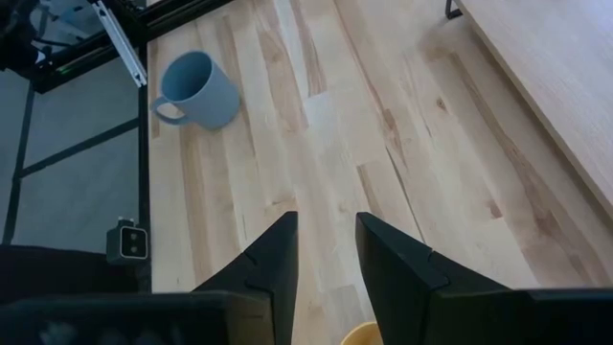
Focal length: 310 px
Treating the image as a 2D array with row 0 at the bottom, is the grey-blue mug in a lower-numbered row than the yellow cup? No.
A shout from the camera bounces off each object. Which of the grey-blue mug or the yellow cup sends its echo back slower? The grey-blue mug.
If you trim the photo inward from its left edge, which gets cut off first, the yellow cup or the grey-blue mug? The grey-blue mug.
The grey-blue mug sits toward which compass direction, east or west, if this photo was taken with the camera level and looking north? West.
